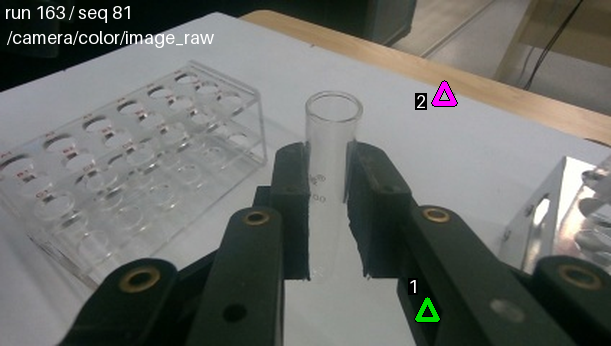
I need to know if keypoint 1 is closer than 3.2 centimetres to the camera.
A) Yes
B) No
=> B) No
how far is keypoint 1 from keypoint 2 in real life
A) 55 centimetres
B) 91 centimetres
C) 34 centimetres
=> C) 34 centimetres
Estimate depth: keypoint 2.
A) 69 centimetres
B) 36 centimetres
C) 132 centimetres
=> B) 36 centimetres
